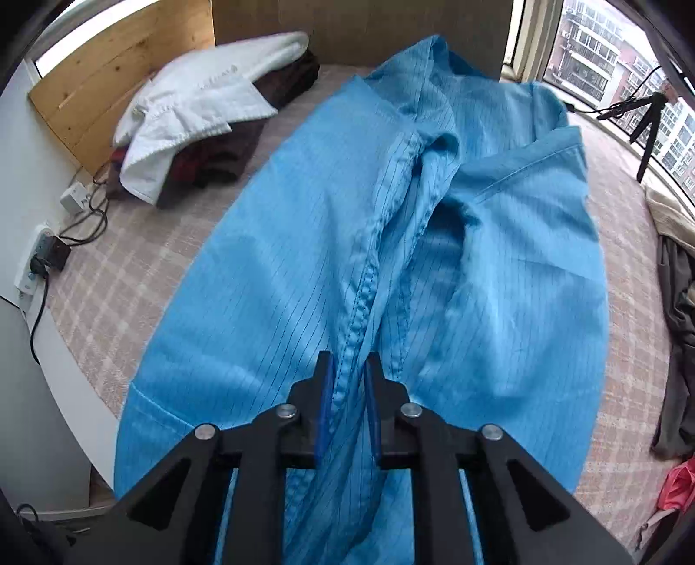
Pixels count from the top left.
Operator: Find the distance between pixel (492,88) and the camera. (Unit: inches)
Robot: It's 10.4 in away.
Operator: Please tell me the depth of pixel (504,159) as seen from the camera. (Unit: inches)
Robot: Around 7.3 in.
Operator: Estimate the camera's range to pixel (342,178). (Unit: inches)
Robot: Roughly 7.1 in from the viewpoint.
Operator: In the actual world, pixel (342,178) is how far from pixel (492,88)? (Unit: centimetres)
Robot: Best guess: 31.5 cm.
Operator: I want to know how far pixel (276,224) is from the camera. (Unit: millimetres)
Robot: Estimated at 168 mm.
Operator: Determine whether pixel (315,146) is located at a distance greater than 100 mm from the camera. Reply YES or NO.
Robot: YES.
